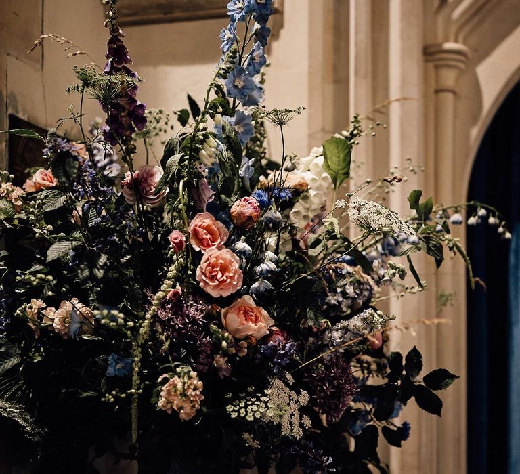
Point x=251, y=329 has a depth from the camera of 185.1 centimetres.
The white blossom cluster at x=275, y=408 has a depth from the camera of 183.1 centimetres.
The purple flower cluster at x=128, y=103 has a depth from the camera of 189.0 centimetres.
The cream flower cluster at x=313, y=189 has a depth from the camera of 210.9 centimetres.
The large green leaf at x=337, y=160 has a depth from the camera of 197.9 centimetres.
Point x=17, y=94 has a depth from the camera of 219.3 centimetres.
